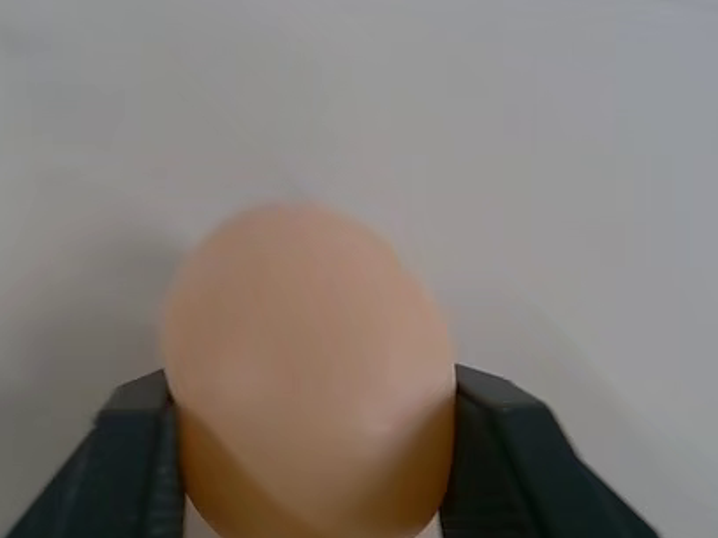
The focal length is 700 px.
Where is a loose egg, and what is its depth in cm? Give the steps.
Location: (310, 380)
Opposite edges: (179, 408), (453, 363)
Size in pixels = √((453 − 179)² + (408 − 363)²) = 278 px
Actual size ≈ 3.4 cm
Distance = focal length × actual size ÷ size in pixels = 700 × 3.4 ÷ 278 = 8.6 cm
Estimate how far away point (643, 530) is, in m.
0.065
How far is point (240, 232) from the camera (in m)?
0.091
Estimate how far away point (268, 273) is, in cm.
8.5
